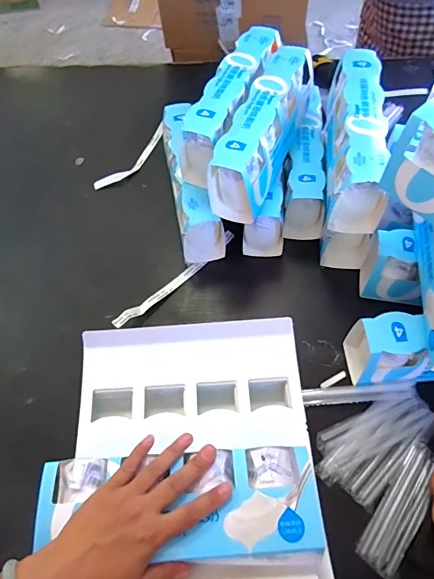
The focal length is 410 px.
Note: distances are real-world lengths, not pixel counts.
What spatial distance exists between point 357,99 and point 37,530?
623 mm

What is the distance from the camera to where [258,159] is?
535mm

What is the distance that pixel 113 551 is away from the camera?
352mm

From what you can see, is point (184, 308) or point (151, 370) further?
point (184, 308)

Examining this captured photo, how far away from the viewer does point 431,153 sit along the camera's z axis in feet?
1.314

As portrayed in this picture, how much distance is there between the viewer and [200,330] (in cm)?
52.9

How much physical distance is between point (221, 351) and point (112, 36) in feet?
7.906

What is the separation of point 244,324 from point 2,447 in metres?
0.352

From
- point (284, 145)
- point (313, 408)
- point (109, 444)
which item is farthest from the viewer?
point (284, 145)

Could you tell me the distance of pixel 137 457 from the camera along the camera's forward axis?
1.372 feet

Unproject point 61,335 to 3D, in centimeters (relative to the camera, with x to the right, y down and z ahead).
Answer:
(-22.8, 6.7, 60.3)

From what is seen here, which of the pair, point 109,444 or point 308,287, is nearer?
point 109,444

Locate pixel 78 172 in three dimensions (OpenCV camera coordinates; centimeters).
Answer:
(-26.1, -22.1, 77.5)

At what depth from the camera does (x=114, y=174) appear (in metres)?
0.753

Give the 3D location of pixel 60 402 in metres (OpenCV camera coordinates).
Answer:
(-0.215, 0.155, 0.565)

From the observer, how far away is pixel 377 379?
533 millimetres

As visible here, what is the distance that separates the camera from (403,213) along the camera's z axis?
1.984ft

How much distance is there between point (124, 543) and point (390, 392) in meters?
0.363

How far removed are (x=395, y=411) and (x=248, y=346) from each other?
8.23 inches

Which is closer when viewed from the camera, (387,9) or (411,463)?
(411,463)

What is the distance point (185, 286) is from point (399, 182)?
1.104 ft

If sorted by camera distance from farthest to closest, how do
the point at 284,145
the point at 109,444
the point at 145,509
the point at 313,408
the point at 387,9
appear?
the point at 387,9, the point at 284,145, the point at 313,408, the point at 109,444, the point at 145,509

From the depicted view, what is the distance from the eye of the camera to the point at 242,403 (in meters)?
0.501
